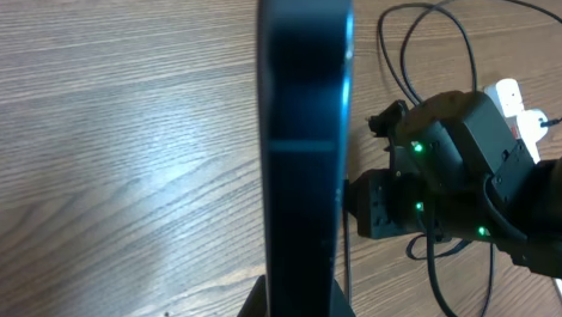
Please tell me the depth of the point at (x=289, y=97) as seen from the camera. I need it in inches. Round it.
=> Approximately 2 in.
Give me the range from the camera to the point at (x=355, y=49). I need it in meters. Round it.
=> I'd say 0.51 m.
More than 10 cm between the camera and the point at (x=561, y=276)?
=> yep
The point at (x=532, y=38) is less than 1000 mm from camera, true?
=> yep
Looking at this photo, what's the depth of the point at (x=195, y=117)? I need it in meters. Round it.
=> Estimated at 0.41 m.
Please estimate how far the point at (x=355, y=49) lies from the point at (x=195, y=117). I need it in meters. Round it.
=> I get 0.24 m.
